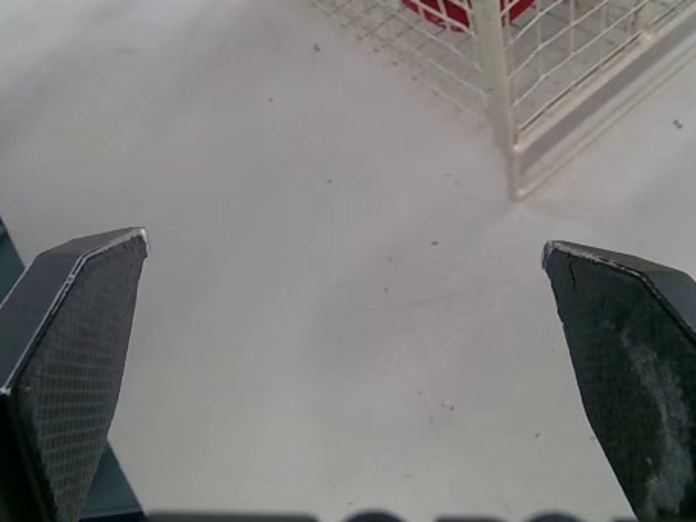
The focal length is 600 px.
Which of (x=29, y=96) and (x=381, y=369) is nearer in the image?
(x=381, y=369)

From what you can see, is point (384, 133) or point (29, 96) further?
point (29, 96)

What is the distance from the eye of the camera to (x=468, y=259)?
20.1cm

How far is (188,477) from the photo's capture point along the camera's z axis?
0.200 meters

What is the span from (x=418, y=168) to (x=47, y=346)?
0.578 ft

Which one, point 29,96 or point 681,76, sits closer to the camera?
point 681,76

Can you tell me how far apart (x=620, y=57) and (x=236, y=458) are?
0.628ft

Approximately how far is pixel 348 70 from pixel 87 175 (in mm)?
141

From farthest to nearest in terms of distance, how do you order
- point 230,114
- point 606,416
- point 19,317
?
1. point 230,114
2. point 606,416
3. point 19,317

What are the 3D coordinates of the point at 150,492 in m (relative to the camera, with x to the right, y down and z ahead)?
(-0.068, 0.079, 0.202)

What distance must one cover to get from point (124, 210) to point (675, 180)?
221 millimetres

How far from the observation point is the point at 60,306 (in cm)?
6.8

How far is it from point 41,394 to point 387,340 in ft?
0.469

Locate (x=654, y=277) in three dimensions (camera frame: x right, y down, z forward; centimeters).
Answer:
(3.9, 0.2, 7.9)

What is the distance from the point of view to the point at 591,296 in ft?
0.304

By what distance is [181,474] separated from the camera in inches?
7.93

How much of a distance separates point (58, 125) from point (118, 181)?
2.99 inches

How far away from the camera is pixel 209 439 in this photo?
0.204 meters

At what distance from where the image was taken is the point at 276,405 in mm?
201

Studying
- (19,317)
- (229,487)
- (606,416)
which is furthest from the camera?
(229,487)

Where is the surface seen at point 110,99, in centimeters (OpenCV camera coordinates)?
(-13.2, -8.9, 31.5)

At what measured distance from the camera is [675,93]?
0.200 metres

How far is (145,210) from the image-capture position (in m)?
0.264
